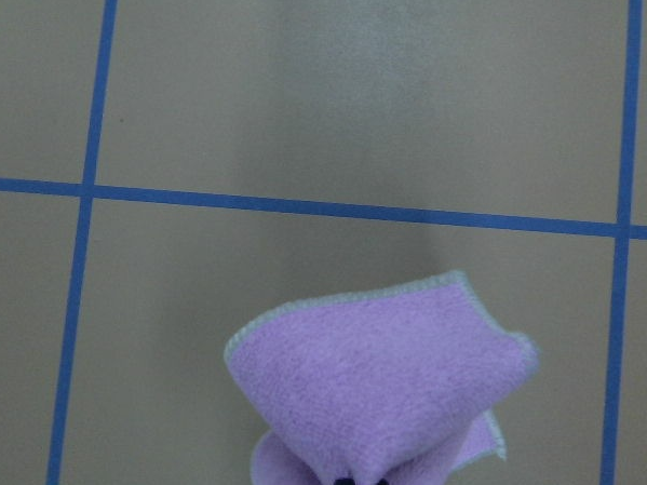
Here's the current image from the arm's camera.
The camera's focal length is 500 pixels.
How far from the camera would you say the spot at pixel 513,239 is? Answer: The spot at pixel 513,239 sits about 36.6 cm away.
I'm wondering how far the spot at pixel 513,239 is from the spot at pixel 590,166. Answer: It's about 7.7 cm.
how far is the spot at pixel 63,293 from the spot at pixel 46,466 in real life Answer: About 13.0 cm apart.
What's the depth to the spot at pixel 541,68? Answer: Looks like 37.0 cm.
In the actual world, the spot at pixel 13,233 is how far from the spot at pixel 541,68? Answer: Best guess: 42.0 cm.
